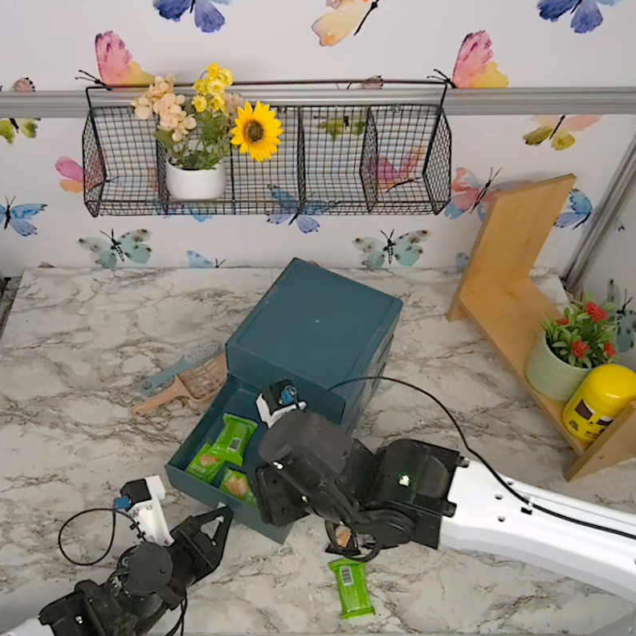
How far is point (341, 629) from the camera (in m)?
0.822
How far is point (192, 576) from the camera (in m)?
0.716
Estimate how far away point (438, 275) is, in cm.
122.5
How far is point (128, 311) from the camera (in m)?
1.181
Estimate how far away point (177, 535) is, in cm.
71.9
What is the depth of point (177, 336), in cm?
113.9
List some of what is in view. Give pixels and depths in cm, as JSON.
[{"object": "white flower pot with sunflower", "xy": [197, 133], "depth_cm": 88.1}, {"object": "wooden zigzag shelf", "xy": [503, 311], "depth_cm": 108.0}, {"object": "green pot red flowers", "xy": [571, 344], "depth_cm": 87.9}, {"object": "yellow canister", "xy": [600, 395], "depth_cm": 85.4}, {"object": "small wooden dustpan brush", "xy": [200, 377], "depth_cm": 107.9}]
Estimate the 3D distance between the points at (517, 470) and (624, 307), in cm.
39.4
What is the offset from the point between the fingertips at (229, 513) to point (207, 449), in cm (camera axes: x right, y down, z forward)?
-3.4, -7.4, 6.7
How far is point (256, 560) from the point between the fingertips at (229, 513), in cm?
11.6
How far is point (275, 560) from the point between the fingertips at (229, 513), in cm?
12.7
